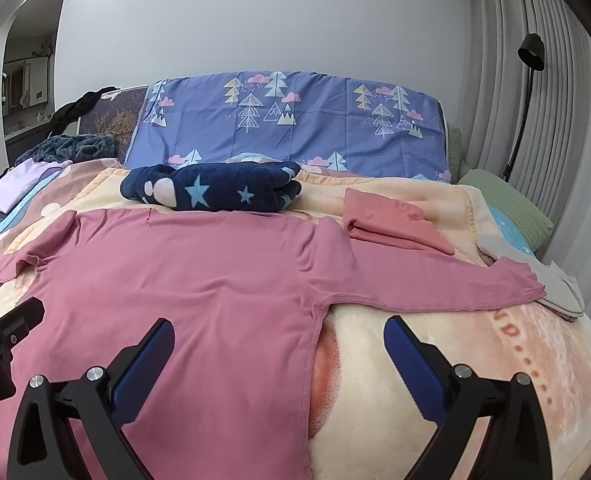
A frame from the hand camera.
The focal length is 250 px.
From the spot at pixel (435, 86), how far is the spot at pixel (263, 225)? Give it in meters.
about 1.485 metres
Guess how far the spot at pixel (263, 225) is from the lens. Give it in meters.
about 0.361 metres
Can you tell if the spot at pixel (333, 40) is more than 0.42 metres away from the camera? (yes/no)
yes
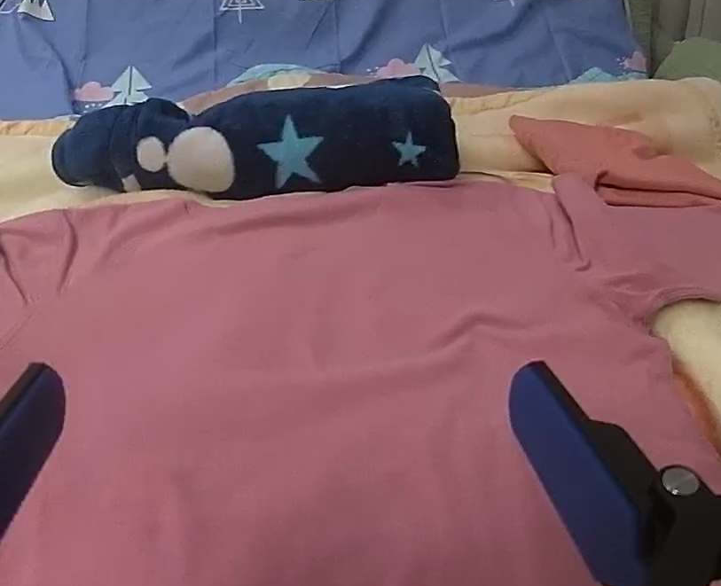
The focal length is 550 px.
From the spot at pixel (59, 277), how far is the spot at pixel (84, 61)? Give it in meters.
about 0.804 metres
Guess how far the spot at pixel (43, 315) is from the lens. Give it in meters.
about 0.287 metres
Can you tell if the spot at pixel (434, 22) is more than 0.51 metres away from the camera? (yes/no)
yes
